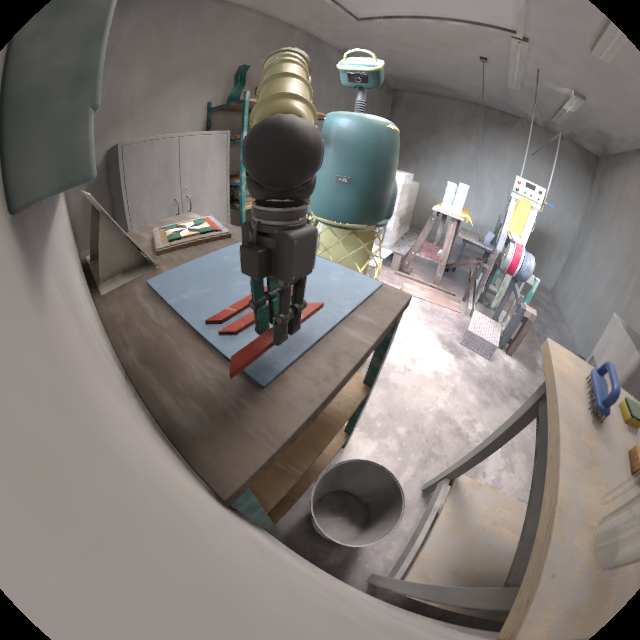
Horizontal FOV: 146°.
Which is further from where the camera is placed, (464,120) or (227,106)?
(464,120)

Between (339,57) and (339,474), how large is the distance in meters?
4.088

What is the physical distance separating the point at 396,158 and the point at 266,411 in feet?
3.353

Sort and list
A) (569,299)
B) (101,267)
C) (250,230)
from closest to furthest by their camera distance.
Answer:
(250,230), (101,267), (569,299)

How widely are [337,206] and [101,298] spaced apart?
0.863 meters

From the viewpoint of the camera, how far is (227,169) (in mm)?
1512

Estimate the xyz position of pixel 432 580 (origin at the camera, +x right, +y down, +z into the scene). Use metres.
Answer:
(0.375, 0.868, 0.450)

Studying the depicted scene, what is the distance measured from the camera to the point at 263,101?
0.210 m

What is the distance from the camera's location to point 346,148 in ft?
2.504

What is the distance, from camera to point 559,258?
2890mm

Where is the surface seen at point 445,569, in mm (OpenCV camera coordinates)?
(429, 854, 476)

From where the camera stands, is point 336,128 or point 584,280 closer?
point 336,128

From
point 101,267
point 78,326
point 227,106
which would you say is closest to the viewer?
point 78,326

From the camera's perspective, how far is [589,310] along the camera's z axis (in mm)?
1795

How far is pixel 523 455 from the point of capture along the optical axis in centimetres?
102.8

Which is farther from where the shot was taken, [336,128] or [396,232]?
[396,232]

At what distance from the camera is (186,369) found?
366 millimetres

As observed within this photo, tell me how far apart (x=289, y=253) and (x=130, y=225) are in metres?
1.502

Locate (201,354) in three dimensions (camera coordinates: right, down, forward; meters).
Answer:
(-0.203, 0.059, 0.396)

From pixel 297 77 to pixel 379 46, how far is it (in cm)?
323.0

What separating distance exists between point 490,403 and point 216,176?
2445mm

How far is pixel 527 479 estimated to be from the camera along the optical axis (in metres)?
0.899

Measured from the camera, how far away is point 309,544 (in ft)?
2.397
